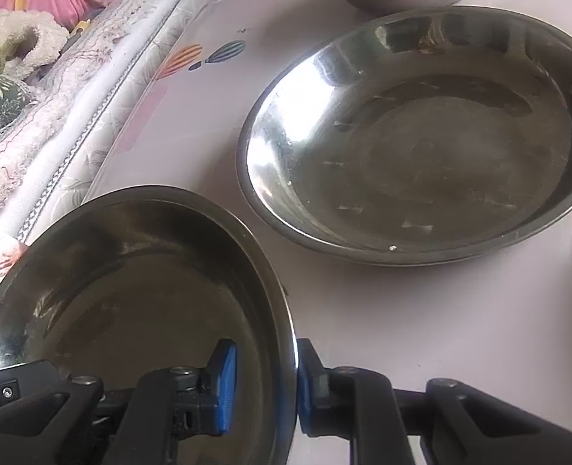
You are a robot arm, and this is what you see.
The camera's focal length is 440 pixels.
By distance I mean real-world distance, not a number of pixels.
[request] What distance separates the point at <49, 256> from the point at <467, 0>? Round it.
[reply] 0.36 meters
[request] How much farther from the viewer is the point at <187, 2> than the point at <353, 336>? Round it.
[reply] 0.57 meters
[request] i need the depth for the point at <275, 263>
Round it.
[reply] 0.23 meters
[request] Does the point at <467, 0> appear deeper in the image than the point at <49, 256>? Yes or no?
[reply] yes
[request] The point at <322, 103> and the point at <66, 294>: which is further from the camera?
[reply] the point at <322, 103>
